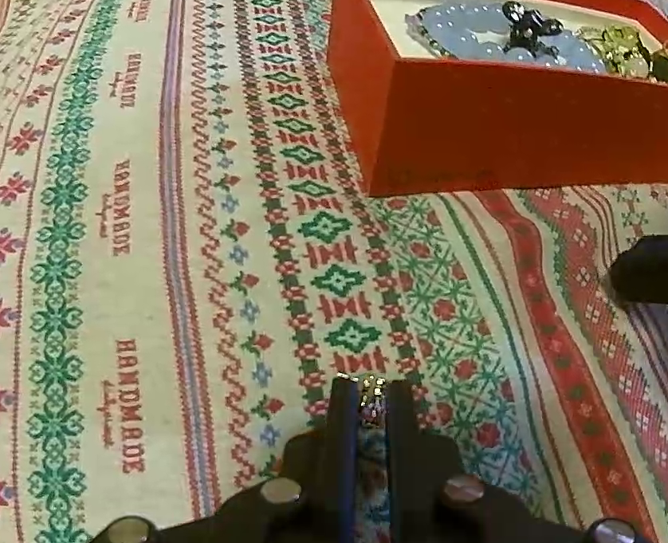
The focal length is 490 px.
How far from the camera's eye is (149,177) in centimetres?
16.5

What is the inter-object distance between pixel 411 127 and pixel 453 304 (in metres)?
0.057

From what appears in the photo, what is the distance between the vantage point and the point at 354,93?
0.174m

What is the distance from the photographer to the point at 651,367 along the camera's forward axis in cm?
14.4

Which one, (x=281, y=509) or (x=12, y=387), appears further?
(x=12, y=387)

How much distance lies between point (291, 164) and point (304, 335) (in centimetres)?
6.4

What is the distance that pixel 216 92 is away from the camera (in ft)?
0.622

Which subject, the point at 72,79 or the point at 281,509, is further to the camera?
the point at 72,79

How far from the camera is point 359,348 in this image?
140 millimetres

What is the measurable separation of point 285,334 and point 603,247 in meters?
0.124

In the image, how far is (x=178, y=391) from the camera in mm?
130

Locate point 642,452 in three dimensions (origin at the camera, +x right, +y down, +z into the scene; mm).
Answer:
(98, 58, 126)

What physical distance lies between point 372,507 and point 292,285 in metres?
0.069

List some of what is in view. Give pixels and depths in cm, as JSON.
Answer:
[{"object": "patterned bedspread", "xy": [86, 216], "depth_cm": 15.6}]

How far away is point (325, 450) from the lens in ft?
0.294

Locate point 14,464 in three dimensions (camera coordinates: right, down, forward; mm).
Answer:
(-93, 55, 112)

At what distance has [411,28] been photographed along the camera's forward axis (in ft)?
0.568

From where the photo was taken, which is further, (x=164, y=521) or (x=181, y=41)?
(x=181, y=41)
